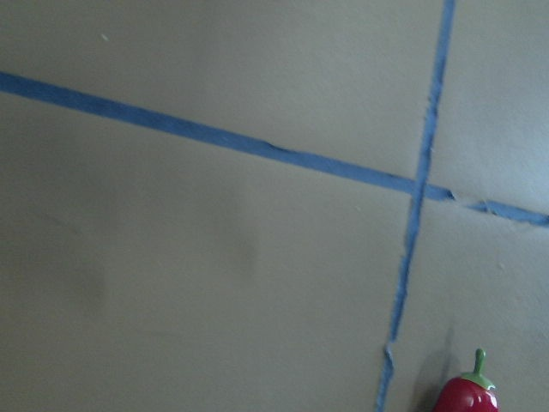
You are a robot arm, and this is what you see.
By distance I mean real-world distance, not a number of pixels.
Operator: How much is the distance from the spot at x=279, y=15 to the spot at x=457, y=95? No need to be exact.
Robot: 138 mm
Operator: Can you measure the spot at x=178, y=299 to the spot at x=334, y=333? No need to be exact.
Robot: 98 mm
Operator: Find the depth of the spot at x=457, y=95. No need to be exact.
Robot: 283 mm
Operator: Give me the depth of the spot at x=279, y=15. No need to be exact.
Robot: 243 mm
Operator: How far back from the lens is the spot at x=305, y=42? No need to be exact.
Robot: 248 mm
